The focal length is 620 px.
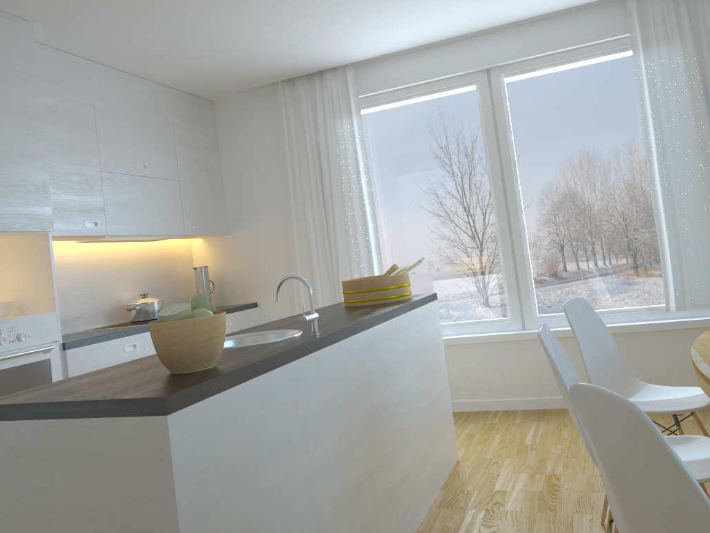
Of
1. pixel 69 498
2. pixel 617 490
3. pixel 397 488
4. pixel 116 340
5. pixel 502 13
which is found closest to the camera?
pixel 617 490

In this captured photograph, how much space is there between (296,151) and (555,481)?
3.06 metres

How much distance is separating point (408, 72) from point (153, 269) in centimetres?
252

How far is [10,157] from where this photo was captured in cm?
310

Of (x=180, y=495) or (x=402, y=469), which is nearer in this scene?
(x=180, y=495)

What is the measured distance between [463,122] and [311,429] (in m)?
3.21

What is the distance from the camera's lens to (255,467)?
5.33ft

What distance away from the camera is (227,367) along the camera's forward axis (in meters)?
1.64

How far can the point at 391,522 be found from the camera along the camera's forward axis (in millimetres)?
2478

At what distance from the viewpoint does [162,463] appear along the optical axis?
4.40 ft

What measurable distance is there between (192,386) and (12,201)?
224 centimetres

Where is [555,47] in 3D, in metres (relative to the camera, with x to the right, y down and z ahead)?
(1.39, -1.52, 4.21)

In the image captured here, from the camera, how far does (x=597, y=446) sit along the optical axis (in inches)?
48.0

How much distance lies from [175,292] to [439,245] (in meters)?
2.21

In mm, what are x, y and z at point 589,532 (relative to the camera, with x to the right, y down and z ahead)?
(932, 1055, 2523)

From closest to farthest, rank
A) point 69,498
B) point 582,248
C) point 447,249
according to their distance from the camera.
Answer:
point 69,498
point 582,248
point 447,249

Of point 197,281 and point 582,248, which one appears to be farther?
point 197,281

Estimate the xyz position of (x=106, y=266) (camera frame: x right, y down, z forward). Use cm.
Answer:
(-179, 0, 443)

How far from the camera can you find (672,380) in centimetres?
408

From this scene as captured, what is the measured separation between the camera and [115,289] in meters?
4.50

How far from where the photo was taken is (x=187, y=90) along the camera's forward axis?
15.8 ft

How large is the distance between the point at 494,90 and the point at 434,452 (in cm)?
263

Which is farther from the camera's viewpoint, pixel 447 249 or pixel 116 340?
pixel 447 249
